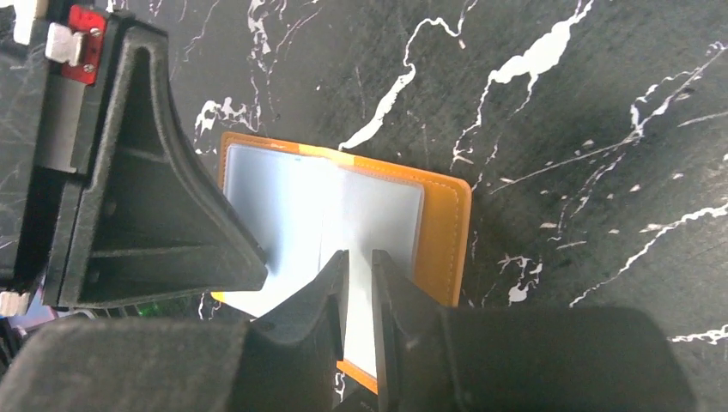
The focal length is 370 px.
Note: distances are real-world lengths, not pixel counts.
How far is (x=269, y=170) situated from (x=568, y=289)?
0.144 meters

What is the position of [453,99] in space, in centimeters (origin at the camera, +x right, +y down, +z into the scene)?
(3.4, -4.2, 14.3)

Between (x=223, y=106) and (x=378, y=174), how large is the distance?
122 millimetres

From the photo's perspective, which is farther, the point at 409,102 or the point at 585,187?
the point at 409,102

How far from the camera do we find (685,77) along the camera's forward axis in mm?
105

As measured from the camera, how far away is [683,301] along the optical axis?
11.1cm

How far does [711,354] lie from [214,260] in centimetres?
17.9

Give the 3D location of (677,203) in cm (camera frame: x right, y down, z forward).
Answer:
(9.2, -0.2, 10.9)

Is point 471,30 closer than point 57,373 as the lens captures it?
No

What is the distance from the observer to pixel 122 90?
109mm

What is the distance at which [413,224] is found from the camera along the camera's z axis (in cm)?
15.1

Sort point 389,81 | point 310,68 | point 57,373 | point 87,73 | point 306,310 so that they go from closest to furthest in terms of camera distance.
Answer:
point 57,373, point 306,310, point 87,73, point 389,81, point 310,68

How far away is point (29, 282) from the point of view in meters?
0.119

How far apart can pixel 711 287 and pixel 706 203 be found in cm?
2.5

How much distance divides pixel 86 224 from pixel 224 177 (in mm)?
94

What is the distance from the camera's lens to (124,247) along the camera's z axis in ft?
0.444

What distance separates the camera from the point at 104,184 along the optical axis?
0.389 ft

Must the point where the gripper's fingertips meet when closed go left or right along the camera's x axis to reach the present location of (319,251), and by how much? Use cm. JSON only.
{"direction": "left", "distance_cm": 2.0}

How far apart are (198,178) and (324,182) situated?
0.055 meters

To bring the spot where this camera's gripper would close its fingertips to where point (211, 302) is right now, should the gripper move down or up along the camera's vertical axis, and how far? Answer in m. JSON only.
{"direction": "down", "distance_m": 0.046}

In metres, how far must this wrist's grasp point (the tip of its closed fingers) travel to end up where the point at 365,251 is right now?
0.016

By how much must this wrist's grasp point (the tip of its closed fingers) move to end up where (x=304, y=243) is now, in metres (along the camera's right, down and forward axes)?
(-0.028, -0.002, 0.036)

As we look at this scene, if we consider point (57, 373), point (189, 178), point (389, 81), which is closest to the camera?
point (57, 373)

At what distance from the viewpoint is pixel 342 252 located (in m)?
0.139

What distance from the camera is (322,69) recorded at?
7.03 inches

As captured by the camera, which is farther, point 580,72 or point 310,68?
point 310,68

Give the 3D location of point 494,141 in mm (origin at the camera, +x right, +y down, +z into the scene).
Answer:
(48, -25, 137)
